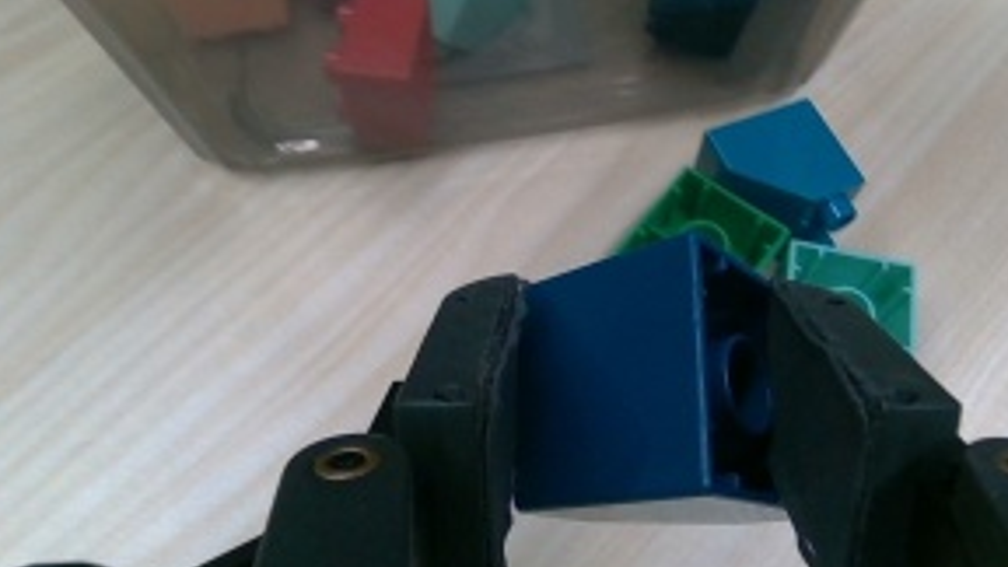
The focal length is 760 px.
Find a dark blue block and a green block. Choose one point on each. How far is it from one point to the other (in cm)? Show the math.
Dark blue block: at (701, 1), depth: about 18.8 cm
Green block: at (873, 278), depth: about 19.2 cm
Offset across the image: about 8.2 cm
Depth offset = 19.2 - 18.8 = 0.4 cm
Straight-line distance = sqrt(offset across the image^2 + depth offset^2) = sqrt(8.2^2 + 0.4^2) = 8.2 cm
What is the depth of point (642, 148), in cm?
22.9
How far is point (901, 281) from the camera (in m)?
0.190
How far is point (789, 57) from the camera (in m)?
0.217
